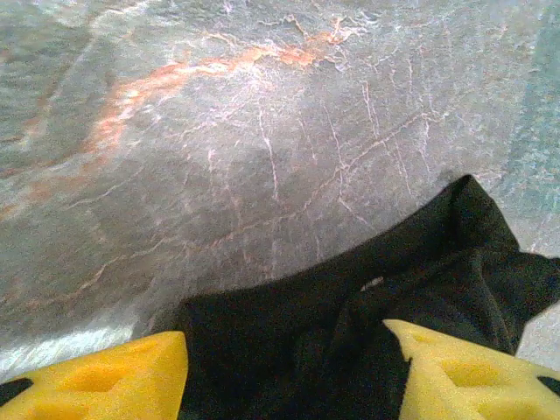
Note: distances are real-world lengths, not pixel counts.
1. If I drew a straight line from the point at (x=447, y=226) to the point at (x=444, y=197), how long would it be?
About 1.5 centimetres
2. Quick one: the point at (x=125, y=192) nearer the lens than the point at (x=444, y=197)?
Yes
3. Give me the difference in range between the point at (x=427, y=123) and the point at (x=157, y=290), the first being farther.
About 4.3 centimetres
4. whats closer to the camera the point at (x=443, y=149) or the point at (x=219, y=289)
The point at (x=219, y=289)
